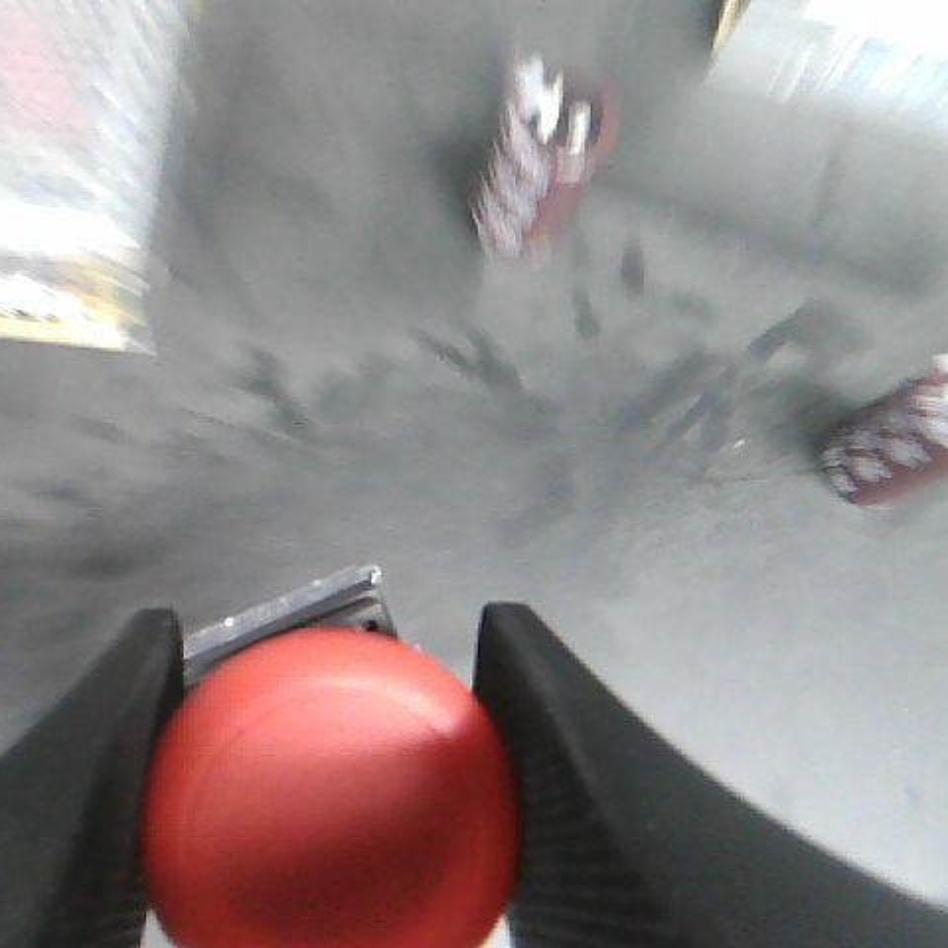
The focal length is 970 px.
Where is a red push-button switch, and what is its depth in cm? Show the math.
Location: (332, 792)
Edges: (149, 787), (514, 787)
Apparent size = 514 - 149 = 365 px
Physical size ~ 3.6 cm
Depth = focal length * physical size / apparent size = 970 * 3.6 / 365 = 9.6 cm
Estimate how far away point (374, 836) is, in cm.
9.0
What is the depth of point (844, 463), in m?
0.30
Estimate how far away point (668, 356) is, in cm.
33.5
